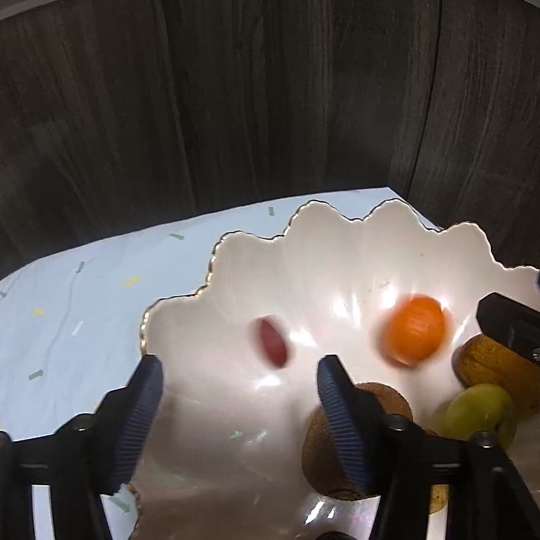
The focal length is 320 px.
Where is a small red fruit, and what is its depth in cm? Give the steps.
Pixel: (273, 342)
Opposite edges: (259, 318), (284, 368)
Span in the image = sqrt((284 - 259)^2 + (368 - 318)^2) = 56 px
Physical span: about 3.7 cm
Depth = focal length * physical span / span in the image = 320 * 3.7 / 56 = 21.1 cm
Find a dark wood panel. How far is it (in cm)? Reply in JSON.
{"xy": [243, 109], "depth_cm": 41.0}
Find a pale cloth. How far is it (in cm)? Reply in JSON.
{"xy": [36, 342], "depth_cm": 22.5}
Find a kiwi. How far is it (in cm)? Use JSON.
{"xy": [320, 445], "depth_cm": 12.8}
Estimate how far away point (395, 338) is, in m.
0.18
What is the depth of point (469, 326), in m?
0.19
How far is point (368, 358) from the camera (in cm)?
20.1
